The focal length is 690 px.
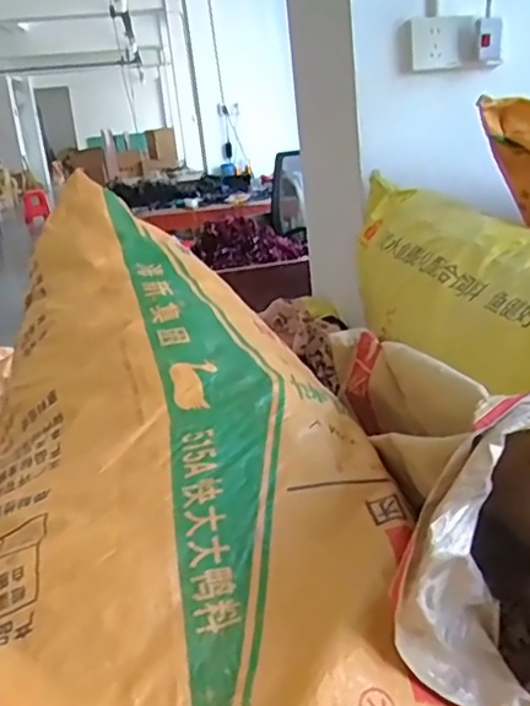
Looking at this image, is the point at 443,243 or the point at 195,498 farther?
the point at 443,243

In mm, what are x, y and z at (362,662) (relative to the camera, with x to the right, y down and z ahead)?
(69, 218, 492)

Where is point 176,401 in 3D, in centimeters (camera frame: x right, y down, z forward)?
(-9.3, 5.1, 73.2)

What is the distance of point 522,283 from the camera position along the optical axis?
2.636 ft

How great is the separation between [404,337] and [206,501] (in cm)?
43.9

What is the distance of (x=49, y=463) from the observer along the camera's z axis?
0.73 meters

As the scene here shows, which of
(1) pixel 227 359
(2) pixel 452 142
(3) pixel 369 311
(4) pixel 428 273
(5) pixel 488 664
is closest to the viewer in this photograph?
(5) pixel 488 664

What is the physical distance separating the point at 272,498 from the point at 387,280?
528mm

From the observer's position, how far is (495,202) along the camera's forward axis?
1343 millimetres

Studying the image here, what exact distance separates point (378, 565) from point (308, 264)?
1.44m

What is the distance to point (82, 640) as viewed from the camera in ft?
1.82

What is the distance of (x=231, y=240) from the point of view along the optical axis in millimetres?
2229

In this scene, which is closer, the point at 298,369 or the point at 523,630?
the point at 523,630

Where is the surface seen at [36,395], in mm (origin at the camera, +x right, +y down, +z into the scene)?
(-266, 49, 817)

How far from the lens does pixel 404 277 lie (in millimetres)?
1029

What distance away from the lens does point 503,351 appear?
2.570ft

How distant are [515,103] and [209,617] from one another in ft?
2.83

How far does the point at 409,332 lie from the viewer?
956mm

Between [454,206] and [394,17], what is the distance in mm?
396

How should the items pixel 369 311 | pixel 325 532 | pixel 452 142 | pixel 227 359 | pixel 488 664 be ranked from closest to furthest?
pixel 488 664
pixel 325 532
pixel 227 359
pixel 369 311
pixel 452 142

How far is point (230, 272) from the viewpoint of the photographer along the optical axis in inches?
79.78

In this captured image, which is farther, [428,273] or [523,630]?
[428,273]

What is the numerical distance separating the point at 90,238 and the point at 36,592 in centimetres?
48.4
